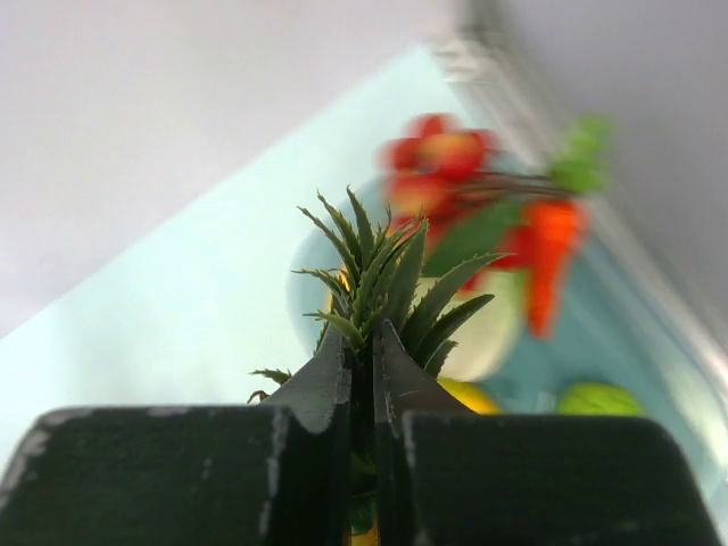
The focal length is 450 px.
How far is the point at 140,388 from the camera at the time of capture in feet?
1.99

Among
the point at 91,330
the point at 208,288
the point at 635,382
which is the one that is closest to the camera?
the point at 635,382

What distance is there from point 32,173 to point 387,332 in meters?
0.55

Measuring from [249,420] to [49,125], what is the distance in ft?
1.82

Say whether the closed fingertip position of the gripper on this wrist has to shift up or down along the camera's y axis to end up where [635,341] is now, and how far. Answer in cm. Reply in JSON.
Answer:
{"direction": "down", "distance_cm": 4.0}

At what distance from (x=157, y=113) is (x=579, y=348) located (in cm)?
49.9

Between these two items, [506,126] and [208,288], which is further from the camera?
[208,288]

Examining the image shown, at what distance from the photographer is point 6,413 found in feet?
2.32

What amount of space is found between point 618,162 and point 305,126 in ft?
1.23

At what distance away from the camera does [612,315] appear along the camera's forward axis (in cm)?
39.7

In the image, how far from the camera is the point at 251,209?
60.0cm

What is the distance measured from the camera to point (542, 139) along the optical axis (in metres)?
0.45

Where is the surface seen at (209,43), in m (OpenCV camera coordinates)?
(-0.160, -0.234, 0.443)

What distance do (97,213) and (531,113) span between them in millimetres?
552

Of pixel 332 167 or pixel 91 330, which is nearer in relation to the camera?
pixel 332 167

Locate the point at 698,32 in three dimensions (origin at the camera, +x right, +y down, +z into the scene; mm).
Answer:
(189, -140, 253)

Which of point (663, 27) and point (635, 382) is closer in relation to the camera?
point (663, 27)

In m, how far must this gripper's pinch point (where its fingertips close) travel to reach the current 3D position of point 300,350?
0.39

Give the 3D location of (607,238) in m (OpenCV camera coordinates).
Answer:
(0.224, -0.036, 0.414)

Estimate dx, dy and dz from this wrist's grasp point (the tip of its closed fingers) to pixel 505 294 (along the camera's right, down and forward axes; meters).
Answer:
(0.109, -0.003, 0.203)

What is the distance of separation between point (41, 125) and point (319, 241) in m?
0.31

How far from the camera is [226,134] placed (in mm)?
552

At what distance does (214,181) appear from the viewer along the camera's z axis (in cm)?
61.4

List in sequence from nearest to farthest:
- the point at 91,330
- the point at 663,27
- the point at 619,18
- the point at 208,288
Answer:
the point at 663,27, the point at 619,18, the point at 208,288, the point at 91,330

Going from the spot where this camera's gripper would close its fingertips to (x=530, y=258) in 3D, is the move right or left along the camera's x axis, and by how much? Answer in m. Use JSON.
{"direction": "right", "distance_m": 0.127}

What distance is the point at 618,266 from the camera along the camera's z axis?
404mm

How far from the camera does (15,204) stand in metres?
0.52
